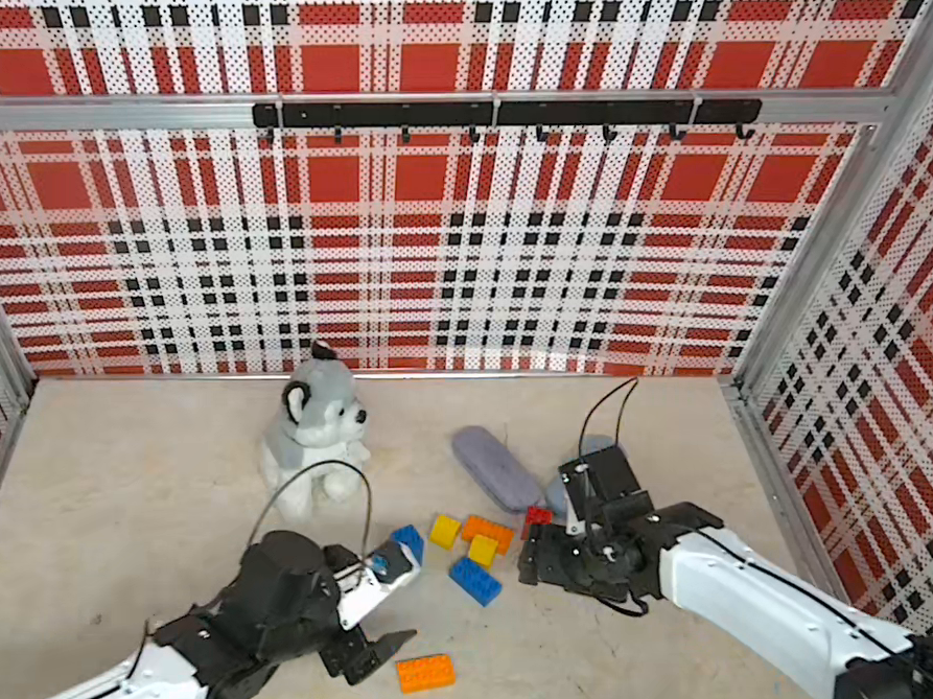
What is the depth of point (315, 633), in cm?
70.3
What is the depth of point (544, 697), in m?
0.905
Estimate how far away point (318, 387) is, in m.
0.937
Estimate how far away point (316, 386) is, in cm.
93.7
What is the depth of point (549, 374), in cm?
128.7
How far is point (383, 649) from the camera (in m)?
0.731
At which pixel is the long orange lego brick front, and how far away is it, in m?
(417, 673), 0.906 m
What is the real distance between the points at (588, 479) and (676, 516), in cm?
9.3
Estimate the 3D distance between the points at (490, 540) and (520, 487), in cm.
9.6
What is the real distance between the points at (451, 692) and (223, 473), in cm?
45.4
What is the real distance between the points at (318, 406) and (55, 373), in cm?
55.7
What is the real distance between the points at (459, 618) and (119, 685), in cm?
52.5
